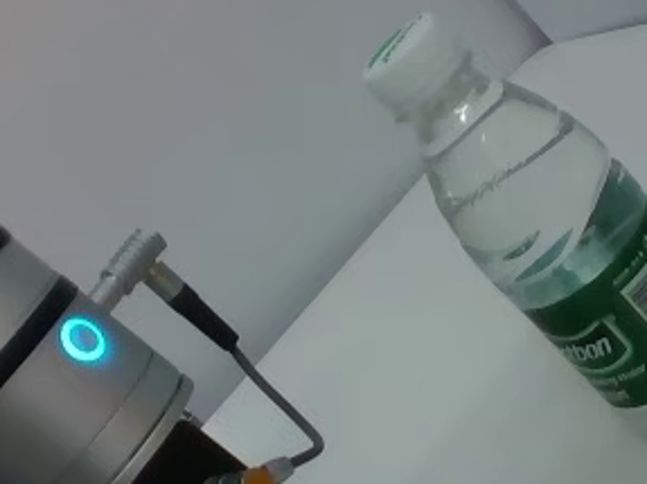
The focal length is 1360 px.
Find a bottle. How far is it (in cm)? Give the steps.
Pixel: (544, 212)
Opposite edges: (502, 288), (628, 173)
Size in the image = sqrt((628 - 502)^2 + (288 - 173)^2) = 171 px
True size: about 5.7 cm
Depth = focal length * true size / size in the image = 1360 * 5.7 / 171 = 45.3 cm
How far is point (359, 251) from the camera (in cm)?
91.3
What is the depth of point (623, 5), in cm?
84.0
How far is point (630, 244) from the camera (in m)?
0.45
